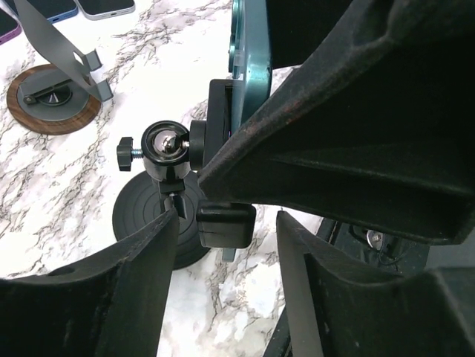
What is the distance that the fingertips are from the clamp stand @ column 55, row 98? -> 28.2 centimeters
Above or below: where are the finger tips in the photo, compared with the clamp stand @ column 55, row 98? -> below
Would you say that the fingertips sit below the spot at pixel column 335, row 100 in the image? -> yes
